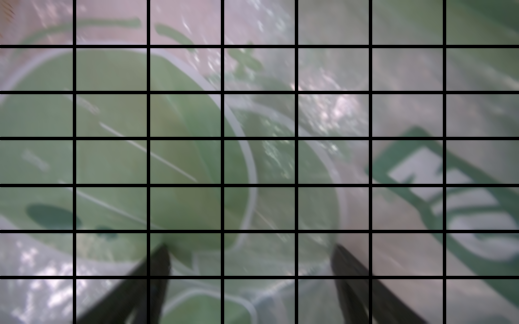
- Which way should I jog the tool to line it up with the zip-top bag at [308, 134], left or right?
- right
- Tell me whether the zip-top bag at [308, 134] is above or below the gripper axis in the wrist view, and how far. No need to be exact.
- up by 6 cm
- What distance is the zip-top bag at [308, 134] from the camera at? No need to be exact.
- 9 cm
